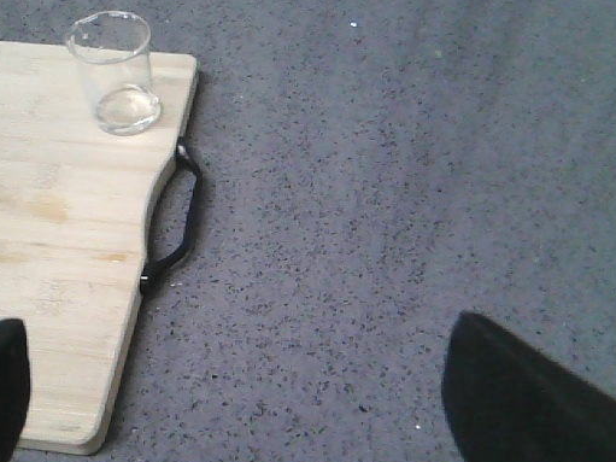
For this image, determine the depth of the black handle at x=154, y=269. Roughly is fine. Tell me briefly.
Around 31 cm.
State whether the black handle at x=154, y=269 appears left or right of the gripper. Tell me briefly.
Left, that's it.
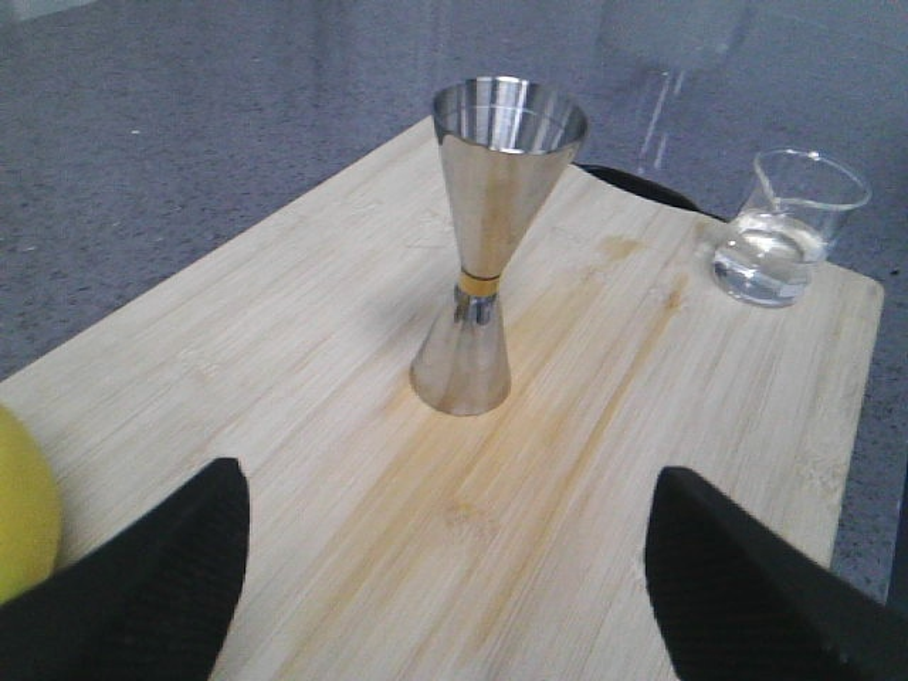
For this image, determine the depth of the lemon at x=30, y=497. Roughly is fine. Tell me briefly.
Around 17 cm.
State whether the lemon at x=30, y=497 appears left or right of the gripper. Tell me briefly.
Left, that's it.
